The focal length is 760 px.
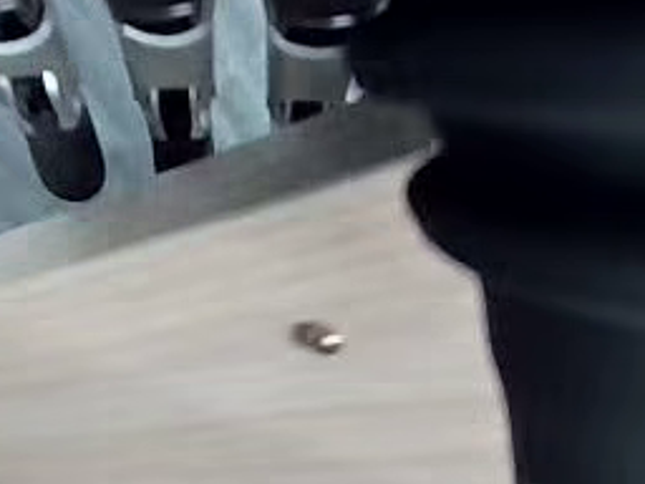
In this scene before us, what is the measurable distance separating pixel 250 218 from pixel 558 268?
72 millimetres

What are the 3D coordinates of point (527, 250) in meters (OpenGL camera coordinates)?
(0.015, -0.001, -0.056)

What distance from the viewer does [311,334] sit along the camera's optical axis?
0.136 meters

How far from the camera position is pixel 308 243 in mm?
120

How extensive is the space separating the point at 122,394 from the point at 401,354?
0.225 feet

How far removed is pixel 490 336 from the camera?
0.225ft

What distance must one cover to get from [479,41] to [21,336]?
0.132 m

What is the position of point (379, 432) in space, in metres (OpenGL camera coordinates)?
(0.012, -0.039, -0.155)

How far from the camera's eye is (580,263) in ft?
0.174

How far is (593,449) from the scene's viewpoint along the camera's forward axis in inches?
2.46

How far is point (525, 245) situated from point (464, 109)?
0.011m

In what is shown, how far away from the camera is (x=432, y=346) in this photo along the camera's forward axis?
12.9cm

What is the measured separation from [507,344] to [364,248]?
0.177 feet

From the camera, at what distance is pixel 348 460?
0.546ft

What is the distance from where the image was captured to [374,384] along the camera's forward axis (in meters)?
0.142

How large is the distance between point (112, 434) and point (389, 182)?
129 millimetres

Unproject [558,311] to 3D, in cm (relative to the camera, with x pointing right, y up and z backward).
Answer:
(1.8, -0.5, -5.9)

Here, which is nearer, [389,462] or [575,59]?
[575,59]

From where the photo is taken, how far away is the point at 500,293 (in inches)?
2.47
